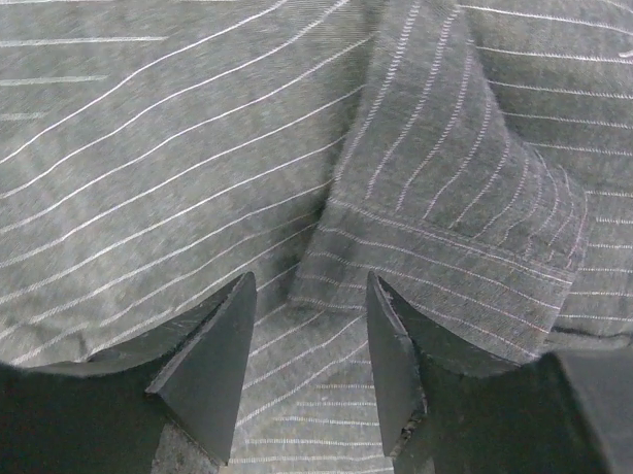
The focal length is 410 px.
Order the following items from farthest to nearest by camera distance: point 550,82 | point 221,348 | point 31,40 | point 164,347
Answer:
point 550,82
point 31,40
point 221,348
point 164,347

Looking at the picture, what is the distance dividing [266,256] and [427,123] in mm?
82

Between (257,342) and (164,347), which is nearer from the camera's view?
(164,347)

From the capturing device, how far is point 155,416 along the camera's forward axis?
0.214 ft

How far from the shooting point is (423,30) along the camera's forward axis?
137mm

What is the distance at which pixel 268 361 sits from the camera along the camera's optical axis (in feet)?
0.584

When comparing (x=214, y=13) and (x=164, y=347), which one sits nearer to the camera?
(x=164, y=347)

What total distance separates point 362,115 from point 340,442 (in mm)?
152

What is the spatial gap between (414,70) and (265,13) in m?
0.055

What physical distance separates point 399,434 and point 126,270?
125mm

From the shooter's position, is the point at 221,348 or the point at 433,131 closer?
the point at 221,348

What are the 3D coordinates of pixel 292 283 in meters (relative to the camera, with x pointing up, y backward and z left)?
(-0.020, -0.173, 0.010)

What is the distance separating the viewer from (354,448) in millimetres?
198

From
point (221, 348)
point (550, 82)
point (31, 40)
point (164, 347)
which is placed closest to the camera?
point (164, 347)

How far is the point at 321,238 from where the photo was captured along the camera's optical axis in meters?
0.166

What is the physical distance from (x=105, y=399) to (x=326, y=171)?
124 millimetres

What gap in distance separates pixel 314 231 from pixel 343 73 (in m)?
0.062

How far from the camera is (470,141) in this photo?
0.493 feet

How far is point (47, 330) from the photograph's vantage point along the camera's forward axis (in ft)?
0.514

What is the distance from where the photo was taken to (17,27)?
133mm

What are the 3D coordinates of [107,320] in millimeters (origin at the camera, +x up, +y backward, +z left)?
(-33, -162, 83)

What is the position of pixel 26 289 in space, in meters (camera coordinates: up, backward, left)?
(-0.020, -0.154, 0.110)

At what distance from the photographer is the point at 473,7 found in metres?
0.147
